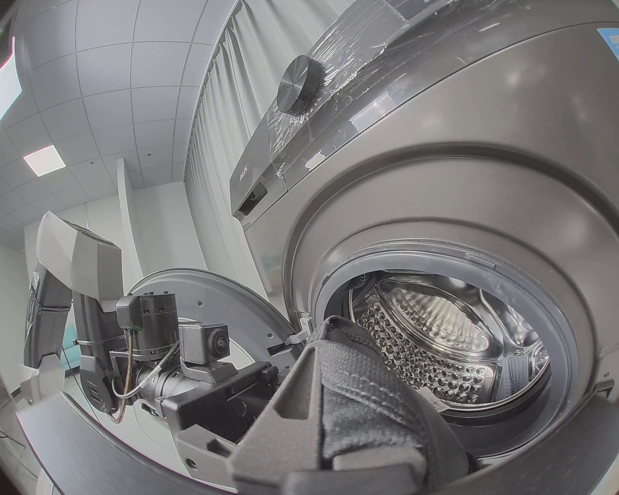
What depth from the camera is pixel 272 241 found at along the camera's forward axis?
1.003 ft

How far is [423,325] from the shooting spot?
457mm

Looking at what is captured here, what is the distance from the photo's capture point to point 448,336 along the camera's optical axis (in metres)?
0.398

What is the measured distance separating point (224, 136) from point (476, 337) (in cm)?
210.1

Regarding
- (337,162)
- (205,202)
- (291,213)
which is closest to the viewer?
(337,162)

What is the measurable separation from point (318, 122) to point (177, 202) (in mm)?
4447

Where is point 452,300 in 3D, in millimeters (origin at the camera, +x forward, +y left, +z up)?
(376, -334, -128)

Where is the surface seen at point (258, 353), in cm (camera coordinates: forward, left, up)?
(30.3, 9.0, -18.3)

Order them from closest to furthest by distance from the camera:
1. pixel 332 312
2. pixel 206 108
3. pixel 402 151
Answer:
pixel 402 151 → pixel 332 312 → pixel 206 108

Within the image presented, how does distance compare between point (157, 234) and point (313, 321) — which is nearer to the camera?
point (313, 321)

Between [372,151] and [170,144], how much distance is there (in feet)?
12.278

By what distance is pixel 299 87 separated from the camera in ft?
0.459

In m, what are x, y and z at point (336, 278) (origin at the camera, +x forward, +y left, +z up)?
(0.216, -0.031, -0.035)

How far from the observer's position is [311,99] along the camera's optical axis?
5.80 inches

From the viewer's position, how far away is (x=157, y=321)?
0.483 feet

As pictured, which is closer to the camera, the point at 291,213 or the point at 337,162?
the point at 337,162

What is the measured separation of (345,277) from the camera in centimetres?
20.6

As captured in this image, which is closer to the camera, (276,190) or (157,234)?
(276,190)

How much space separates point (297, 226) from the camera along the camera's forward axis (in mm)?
241

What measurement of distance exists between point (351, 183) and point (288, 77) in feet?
0.432

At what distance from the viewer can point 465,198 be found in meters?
0.099

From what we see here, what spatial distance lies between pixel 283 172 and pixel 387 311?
48.9 centimetres

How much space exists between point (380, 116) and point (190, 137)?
365.0 cm
